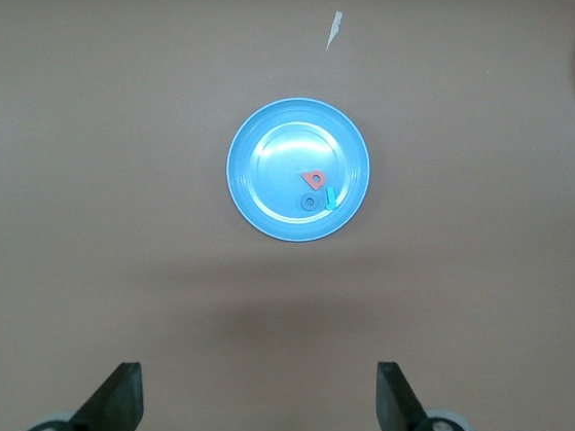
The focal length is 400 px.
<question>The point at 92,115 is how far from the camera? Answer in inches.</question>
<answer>22.2 inches</answer>
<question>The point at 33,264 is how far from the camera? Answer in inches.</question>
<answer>22.9 inches</answer>
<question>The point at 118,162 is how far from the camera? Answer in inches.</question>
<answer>22.5 inches</answer>
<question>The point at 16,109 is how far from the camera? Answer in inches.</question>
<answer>22.1 inches</answer>
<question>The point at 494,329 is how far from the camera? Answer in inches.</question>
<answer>23.7 inches</answer>
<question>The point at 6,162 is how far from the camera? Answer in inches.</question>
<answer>22.4 inches</answer>
